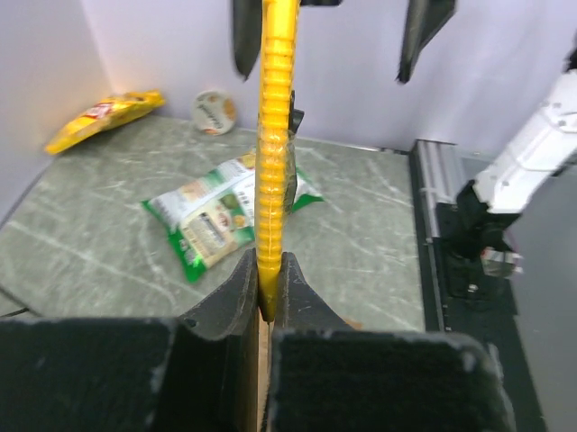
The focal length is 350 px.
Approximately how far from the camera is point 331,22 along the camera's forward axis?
0.630m

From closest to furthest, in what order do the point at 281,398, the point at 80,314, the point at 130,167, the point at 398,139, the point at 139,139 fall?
1. the point at 281,398
2. the point at 80,314
3. the point at 130,167
4. the point at 139,139
5. the point at 398,139

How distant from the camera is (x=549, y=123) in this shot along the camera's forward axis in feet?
1.319

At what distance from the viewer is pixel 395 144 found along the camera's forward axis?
0.832 m

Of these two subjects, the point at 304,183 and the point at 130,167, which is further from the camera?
the point at 130,167

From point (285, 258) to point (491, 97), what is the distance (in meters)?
0.760

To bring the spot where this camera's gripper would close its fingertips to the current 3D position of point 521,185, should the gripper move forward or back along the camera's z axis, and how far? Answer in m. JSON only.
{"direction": "forward", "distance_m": 0.316}

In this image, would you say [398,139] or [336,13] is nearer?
[336,13]

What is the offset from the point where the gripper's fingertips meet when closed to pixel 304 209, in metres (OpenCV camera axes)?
(0.038, -0.035, 0.517)

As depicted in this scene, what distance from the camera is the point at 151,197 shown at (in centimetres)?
65.1

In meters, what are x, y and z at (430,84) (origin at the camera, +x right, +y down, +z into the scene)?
(0.287, -0.269, 0.702)

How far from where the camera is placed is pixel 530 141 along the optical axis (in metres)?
0.426

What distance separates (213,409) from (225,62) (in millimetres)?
757

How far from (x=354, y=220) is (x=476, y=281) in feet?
0.746

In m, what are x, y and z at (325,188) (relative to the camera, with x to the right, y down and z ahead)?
(0.077, -0.059, 0.702)

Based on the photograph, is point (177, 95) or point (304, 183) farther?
point (177, 95)

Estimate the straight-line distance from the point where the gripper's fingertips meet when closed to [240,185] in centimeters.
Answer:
42.5

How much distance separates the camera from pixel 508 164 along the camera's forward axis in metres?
0.464

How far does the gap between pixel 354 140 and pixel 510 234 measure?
0.381 meters

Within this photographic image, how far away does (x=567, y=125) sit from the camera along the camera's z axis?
39.0cm

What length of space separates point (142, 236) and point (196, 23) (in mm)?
410

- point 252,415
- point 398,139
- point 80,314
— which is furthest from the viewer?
point 398,139

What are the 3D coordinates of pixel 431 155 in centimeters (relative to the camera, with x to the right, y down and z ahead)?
(32.2, -14.1, 78.6)

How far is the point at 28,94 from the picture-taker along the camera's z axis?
60.2 cm

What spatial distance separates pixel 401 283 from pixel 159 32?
25.73 inches

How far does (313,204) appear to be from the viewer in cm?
67.4

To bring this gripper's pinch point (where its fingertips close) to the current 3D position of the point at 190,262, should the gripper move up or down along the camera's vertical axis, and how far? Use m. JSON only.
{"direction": "down", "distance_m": 0.049}
